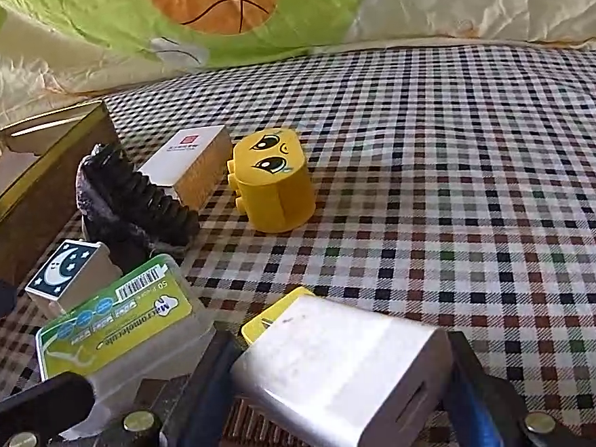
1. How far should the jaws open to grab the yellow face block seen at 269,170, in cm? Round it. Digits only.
4
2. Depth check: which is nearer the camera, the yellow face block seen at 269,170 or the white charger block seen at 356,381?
white charger block
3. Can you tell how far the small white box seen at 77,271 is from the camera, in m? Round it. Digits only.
0.16
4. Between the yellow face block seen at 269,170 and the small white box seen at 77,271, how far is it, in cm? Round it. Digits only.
11
